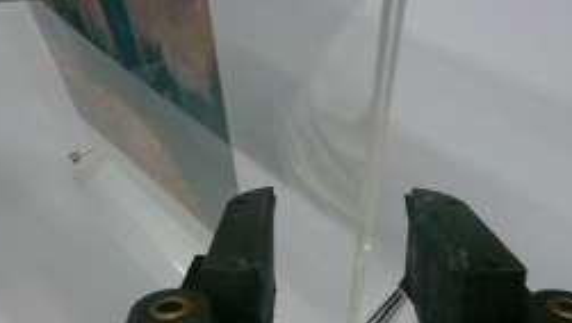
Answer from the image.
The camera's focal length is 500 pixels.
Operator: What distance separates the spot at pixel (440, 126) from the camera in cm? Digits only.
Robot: 30.4
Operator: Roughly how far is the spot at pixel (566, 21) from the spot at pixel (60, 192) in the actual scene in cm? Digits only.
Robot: 35.8
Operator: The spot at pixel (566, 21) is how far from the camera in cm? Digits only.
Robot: 33.1
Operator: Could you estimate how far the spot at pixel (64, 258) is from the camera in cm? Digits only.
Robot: 30.4
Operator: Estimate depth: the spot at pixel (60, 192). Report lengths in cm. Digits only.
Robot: 33.7
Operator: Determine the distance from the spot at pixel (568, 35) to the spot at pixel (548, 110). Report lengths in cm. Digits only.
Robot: 6.6
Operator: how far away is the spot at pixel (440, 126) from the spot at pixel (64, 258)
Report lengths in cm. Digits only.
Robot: 24.5
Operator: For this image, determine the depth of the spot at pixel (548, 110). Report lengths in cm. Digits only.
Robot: 29.4
